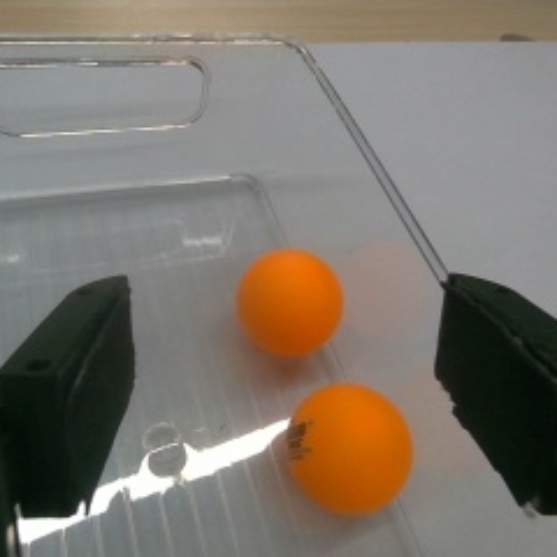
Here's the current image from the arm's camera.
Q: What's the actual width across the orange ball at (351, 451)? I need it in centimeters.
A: 3.9cm.
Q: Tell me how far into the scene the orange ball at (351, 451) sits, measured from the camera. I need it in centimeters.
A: 14.9cm.
